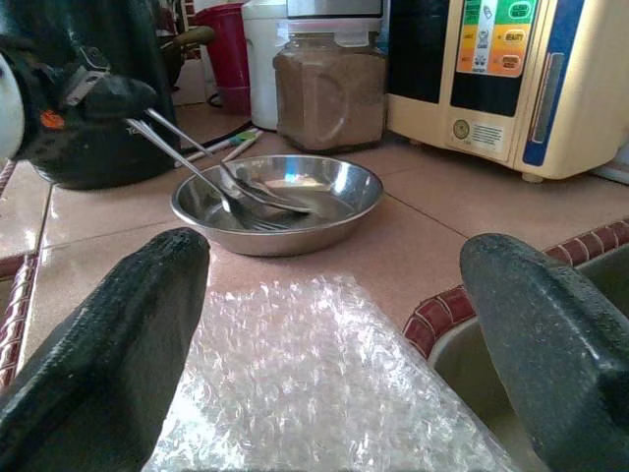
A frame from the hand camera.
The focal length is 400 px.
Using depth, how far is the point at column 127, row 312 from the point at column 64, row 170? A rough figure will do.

Around 387 mm

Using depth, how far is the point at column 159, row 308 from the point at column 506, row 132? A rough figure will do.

Around 357 mm

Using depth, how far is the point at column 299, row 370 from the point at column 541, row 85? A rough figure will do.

Around 303 mm

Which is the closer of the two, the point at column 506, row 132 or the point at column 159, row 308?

The point at column 159, row 308

